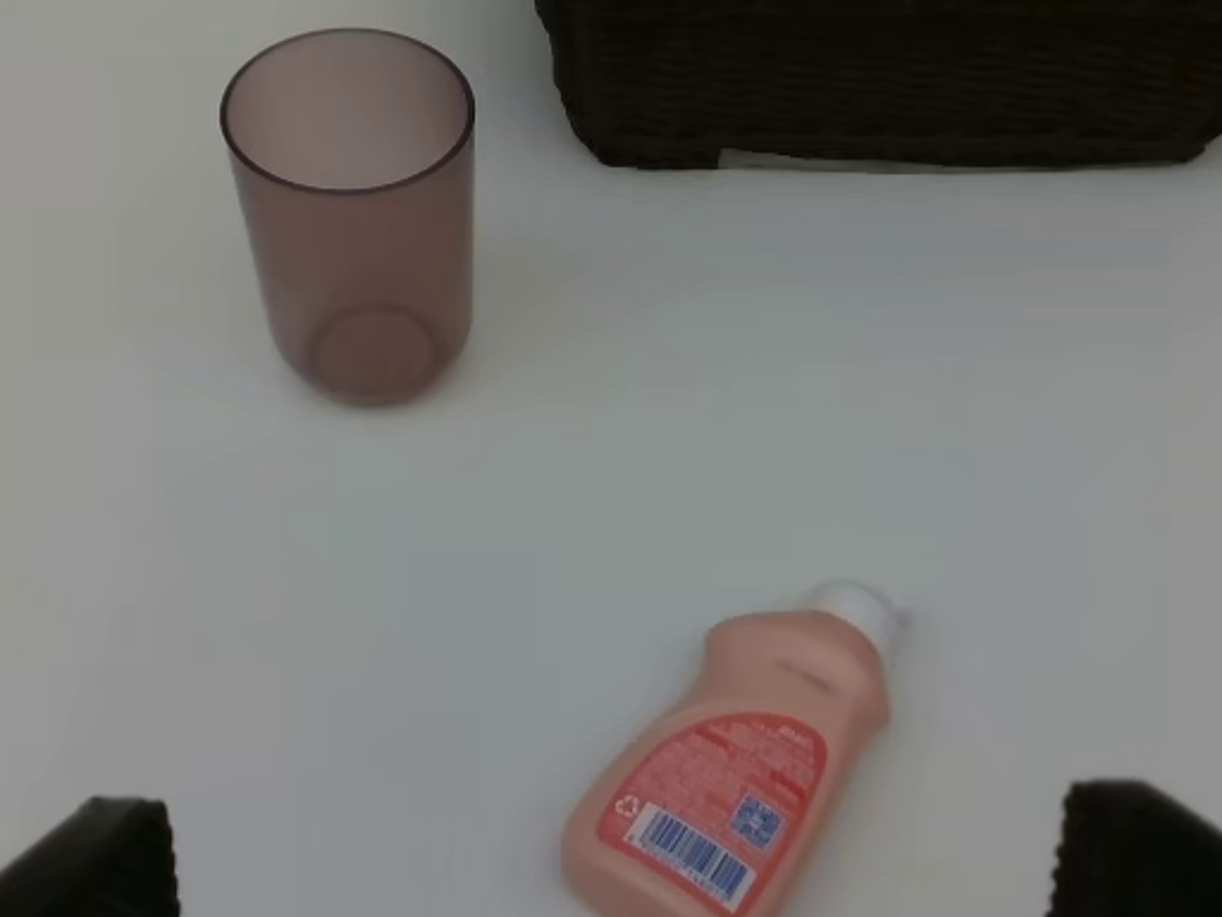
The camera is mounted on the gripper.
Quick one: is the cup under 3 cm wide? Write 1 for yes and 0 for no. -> 0
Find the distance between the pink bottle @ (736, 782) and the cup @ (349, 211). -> distance from the pink bottle to the cup is roughly 17.9 cm
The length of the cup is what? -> The overall length of the cup works out to 11.2 cm.
